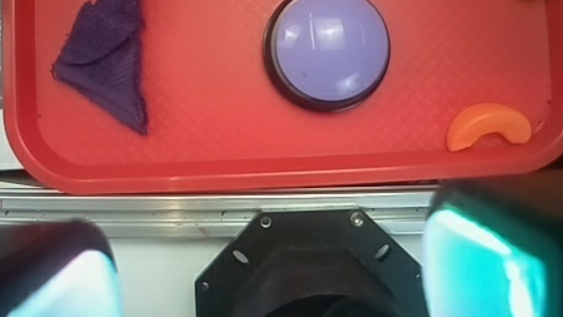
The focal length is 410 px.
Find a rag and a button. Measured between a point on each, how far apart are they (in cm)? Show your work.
Rag: pixel (110, 45), depth ≈ 27.2 cm
Button: pixel (328, 40), depth ≈ 25.9 cm
Gap across the image ≈ 14.3 cm
Depth gap = 27.2 - 25.9 = 1.3 cm
Straight-line distance = √(gap across the image² + depth gap²) = √(14.3² + 1.3²) = 14.4 cm
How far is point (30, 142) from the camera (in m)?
0.28
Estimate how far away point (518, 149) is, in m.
0.28
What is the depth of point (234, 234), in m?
0.28
